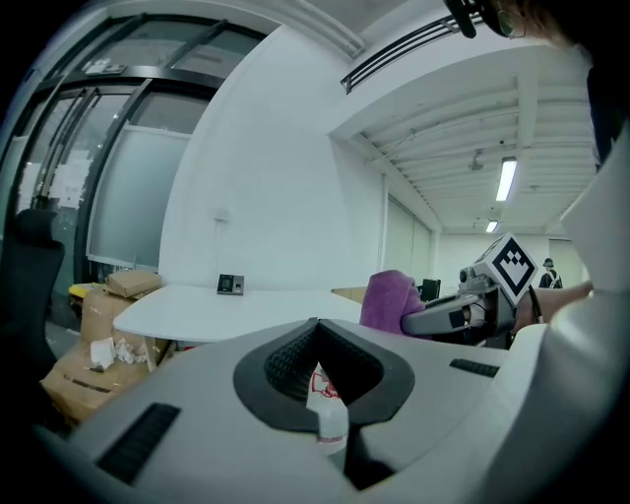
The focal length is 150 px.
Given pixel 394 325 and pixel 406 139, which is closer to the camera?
pixel 394 325

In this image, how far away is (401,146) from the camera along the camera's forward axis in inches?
69.18

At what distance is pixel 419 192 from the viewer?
114.32 inches

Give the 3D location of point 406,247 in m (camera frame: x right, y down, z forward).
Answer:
(2.097, -0.087, 3.160)

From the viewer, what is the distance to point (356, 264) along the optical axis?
178.0 centimetres

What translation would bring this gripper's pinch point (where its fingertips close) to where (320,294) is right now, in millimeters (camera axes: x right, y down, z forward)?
(25, 283, 1006)

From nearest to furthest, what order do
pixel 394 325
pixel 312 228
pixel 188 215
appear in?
1. pixel 394 325
2. pixel 188 215
3. pixel 312 228

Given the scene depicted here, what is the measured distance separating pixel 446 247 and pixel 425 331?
20.770 feet

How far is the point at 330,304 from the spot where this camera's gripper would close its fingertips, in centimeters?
84.1

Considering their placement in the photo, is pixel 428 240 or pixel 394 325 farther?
pixel 428 240

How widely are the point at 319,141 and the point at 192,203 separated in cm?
135.7

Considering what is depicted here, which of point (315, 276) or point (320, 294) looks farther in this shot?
point (315, 276)

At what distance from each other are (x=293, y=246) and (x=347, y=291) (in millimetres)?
880

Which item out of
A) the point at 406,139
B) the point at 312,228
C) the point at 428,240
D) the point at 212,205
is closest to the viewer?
the point at 212,205

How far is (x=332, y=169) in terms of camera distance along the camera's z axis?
150.3 centimetres

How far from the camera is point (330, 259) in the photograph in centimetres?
150.9

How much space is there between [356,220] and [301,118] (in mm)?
1306

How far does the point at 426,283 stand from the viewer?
3.30 metres

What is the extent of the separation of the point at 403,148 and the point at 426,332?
8.564 ft

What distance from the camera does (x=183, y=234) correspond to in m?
0.77

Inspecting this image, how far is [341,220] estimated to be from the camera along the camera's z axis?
5.233ft

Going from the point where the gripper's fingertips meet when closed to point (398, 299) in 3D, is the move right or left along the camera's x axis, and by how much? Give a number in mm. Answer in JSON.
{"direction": "right", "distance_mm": 98}

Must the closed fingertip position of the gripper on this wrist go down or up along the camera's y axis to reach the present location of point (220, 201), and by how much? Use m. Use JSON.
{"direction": "up", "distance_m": 0.404}

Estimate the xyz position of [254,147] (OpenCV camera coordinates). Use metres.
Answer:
(-0.499, -0.844, 1.007)

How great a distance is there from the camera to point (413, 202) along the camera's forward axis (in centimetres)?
287.9

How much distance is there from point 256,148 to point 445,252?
6.29m

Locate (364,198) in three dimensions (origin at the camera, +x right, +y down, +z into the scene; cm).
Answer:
(64.7, -70.8, 186.6)
